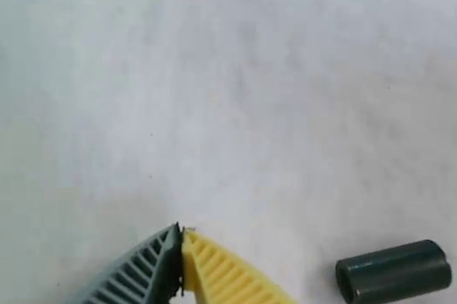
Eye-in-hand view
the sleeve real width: 0.017 m
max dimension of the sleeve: 0.037 m
